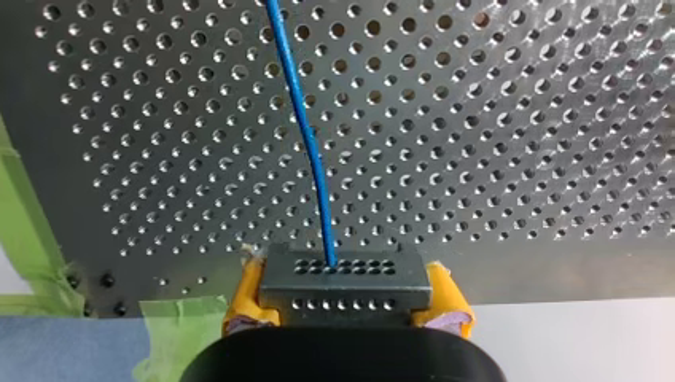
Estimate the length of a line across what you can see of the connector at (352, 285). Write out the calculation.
Real size: about 4.4 cm
Edges: (262, 283), (429, 287)
Apparent size = sqrt((429 - 262)^2 + (287 - 283)^2) = 167 px
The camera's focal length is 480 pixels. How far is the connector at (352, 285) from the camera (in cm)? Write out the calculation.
Distance from the camera = focal length * real size / apparent size = 480 * 4.4 / 167 = 12.6 cm
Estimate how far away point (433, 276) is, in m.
0.139
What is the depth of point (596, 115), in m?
0.298
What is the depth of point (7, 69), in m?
0.289
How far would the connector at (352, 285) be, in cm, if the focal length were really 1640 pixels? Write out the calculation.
Distance from the camera = focal length * real size / apparent size = 1640 * 4.4 / 167 = 43.2 cm
